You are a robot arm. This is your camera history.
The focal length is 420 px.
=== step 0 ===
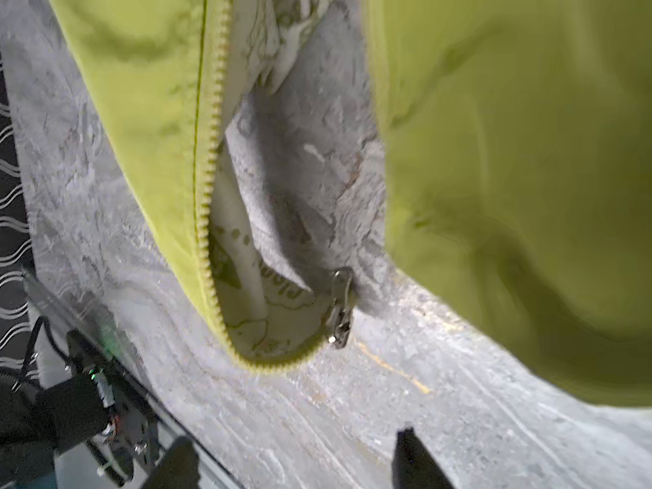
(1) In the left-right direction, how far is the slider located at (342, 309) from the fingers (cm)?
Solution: 2.4 cm right
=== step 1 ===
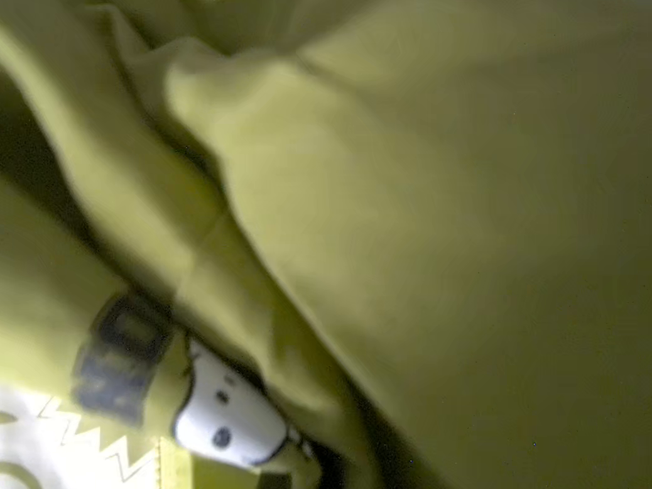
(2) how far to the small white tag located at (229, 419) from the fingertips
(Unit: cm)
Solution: 2.4 cm
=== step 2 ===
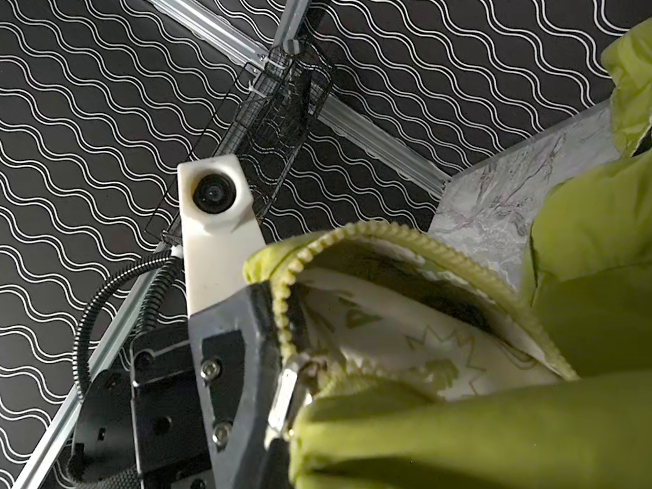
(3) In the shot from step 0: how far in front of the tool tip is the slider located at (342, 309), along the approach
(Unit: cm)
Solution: 9.8 cm
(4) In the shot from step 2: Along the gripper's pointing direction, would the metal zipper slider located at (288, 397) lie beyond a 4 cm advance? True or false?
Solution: false
